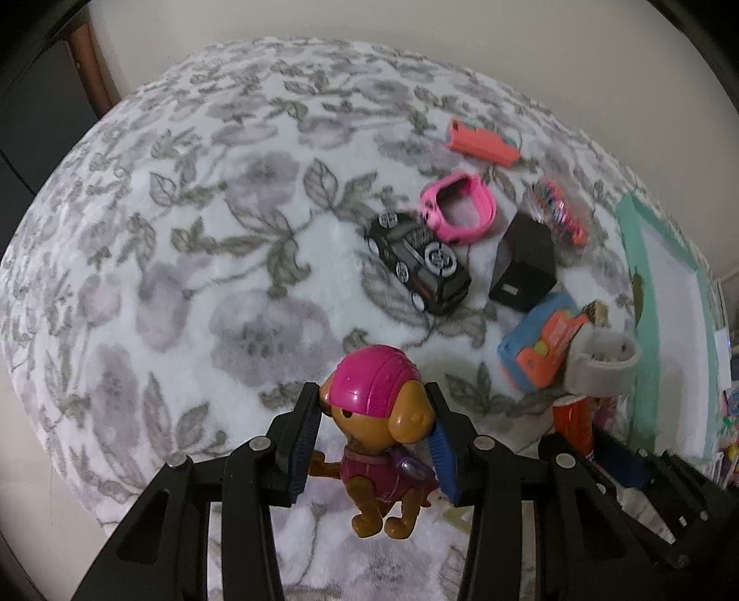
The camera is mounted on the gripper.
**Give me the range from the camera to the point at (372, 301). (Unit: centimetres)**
Approx. 16.5 cm

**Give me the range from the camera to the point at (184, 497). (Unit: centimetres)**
Approx. 5.1 cm

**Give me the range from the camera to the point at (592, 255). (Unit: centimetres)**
Approx. 19.8 cm

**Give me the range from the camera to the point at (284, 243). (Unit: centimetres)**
Approx. 17.2 cm

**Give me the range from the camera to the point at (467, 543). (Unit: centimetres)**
Approx. 12.2 cm

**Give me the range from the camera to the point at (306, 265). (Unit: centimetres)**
Approx. 16.9 cm

